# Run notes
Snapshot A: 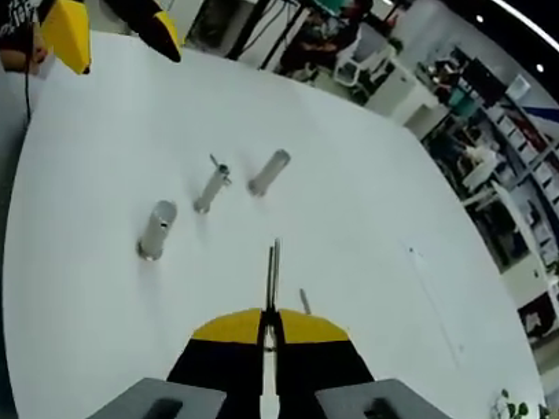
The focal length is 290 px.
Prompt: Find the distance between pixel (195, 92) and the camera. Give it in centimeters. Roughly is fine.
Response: 43

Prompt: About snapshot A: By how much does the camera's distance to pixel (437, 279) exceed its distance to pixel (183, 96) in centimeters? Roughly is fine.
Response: 10

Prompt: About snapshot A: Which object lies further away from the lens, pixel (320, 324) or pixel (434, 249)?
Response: pixel (434, 249)

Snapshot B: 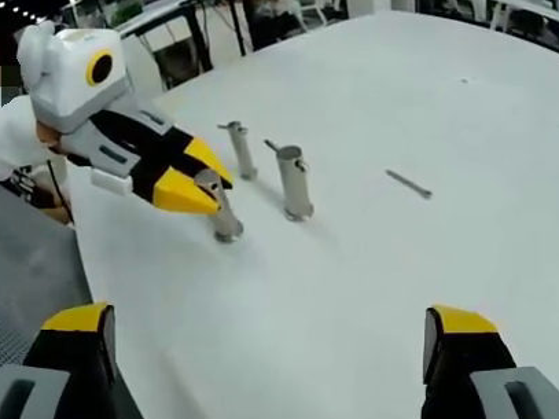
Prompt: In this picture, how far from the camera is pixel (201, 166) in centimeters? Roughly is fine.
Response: 22

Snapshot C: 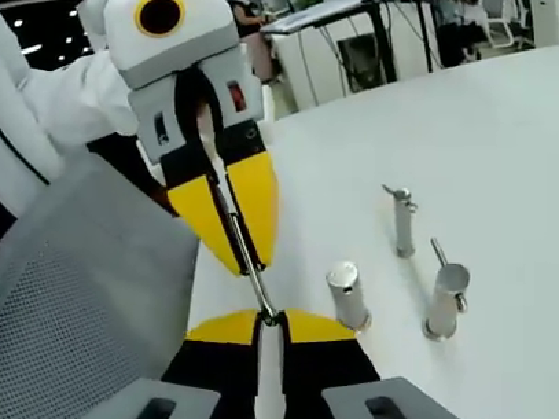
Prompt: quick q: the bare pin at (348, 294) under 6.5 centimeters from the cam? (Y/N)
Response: N

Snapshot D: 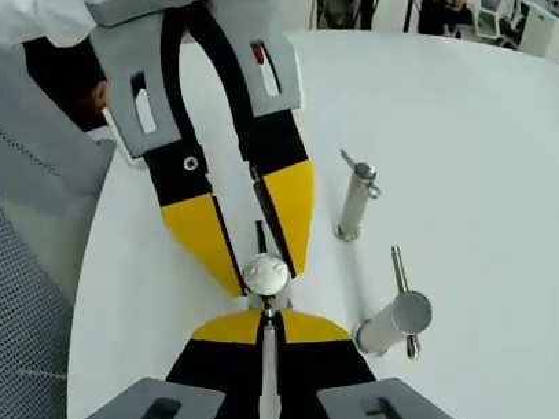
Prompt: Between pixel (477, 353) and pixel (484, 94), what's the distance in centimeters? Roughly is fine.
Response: 36

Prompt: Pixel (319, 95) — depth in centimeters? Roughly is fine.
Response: 31

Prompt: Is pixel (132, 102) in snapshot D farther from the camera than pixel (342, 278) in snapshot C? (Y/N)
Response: N

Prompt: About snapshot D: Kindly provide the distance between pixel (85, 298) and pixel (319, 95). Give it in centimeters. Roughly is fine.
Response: 30

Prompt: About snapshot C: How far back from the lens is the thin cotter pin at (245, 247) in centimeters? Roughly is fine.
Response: 12

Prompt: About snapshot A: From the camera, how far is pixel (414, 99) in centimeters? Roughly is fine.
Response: 305

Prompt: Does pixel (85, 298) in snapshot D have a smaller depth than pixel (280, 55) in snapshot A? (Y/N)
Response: Y

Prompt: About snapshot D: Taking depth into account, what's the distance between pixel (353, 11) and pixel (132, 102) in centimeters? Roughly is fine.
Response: 243

